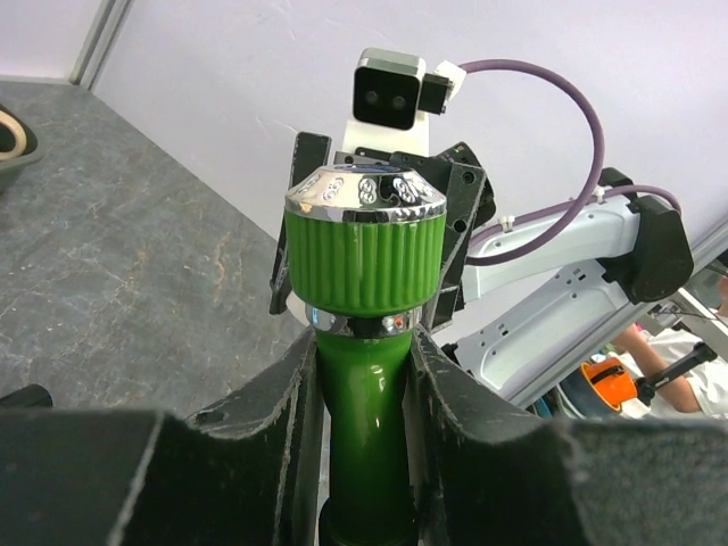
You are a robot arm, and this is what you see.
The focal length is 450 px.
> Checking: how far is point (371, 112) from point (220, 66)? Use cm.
59.3
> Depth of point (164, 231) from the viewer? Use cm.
61.1
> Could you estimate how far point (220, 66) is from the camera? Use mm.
760
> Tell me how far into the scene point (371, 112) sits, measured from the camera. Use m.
0.290
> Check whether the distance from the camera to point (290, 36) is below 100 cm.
Yes
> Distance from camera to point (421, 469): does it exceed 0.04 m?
Yes
